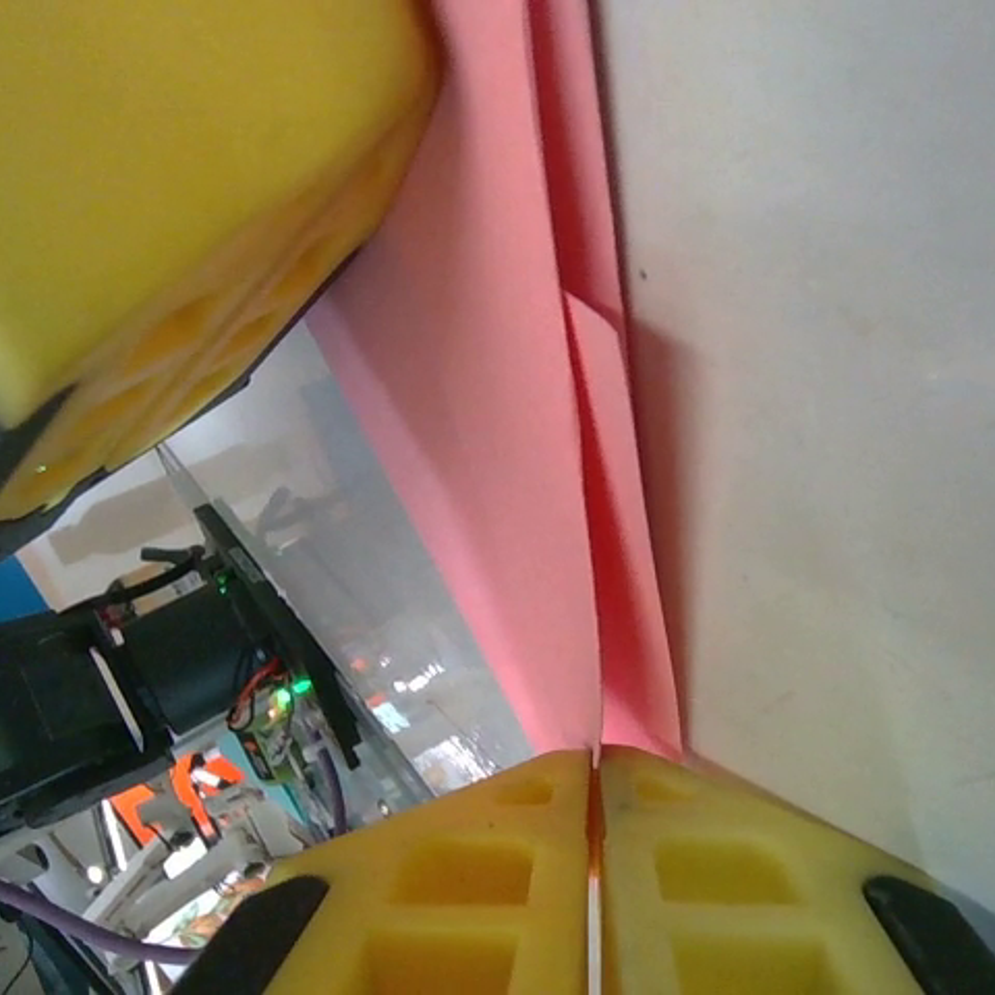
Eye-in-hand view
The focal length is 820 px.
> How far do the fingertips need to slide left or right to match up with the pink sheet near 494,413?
left 0.011 meters
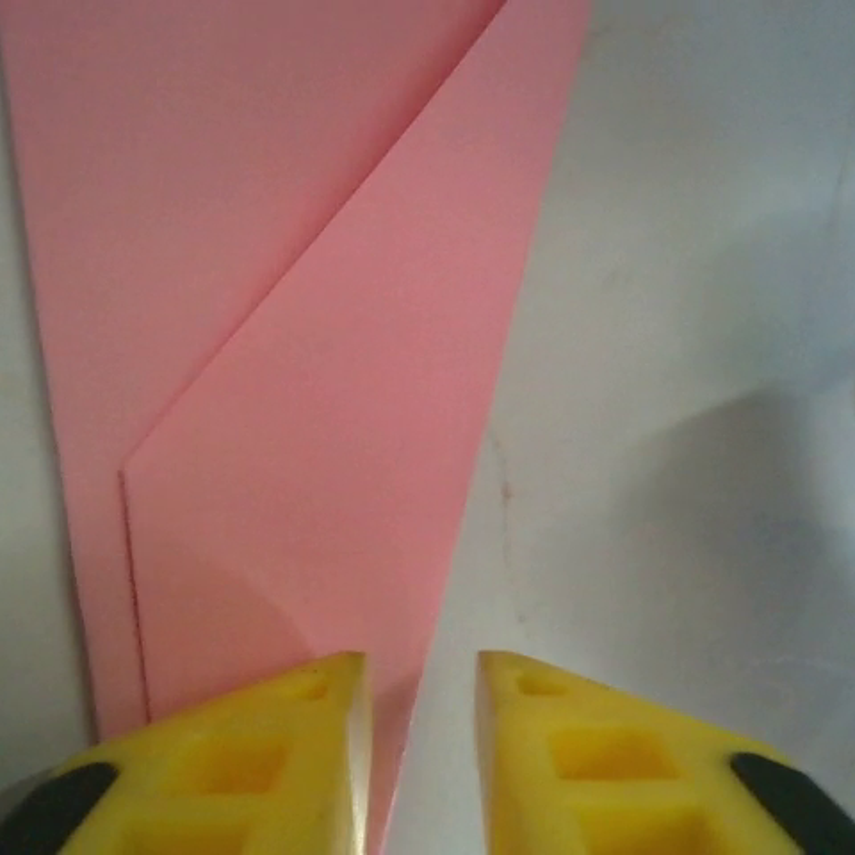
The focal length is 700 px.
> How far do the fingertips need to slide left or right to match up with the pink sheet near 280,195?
left 0.018 meters
